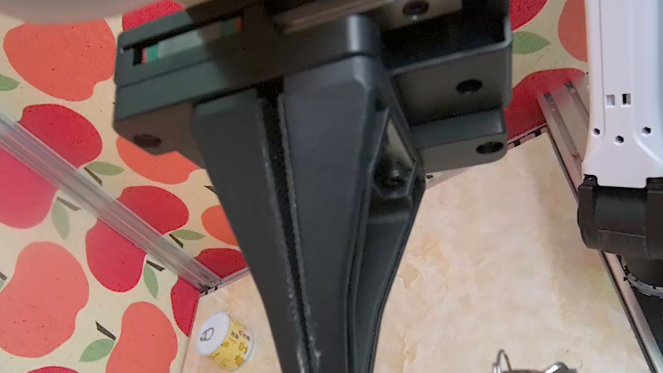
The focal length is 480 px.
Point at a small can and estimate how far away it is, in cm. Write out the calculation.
Location: (226, 342)
Edge pixels: (202, 325), (248, 359)
Span in the image = √((248 - 202)² + (359 - 325)²) = 57 px
Actual span ≈ 9.5 cm
Distance = focal length · actual span / span in the image = 480 · 9.5 / 57 = 80.0 cm
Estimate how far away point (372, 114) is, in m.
0.105
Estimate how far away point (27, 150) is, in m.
0.818
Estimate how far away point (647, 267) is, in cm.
44.0
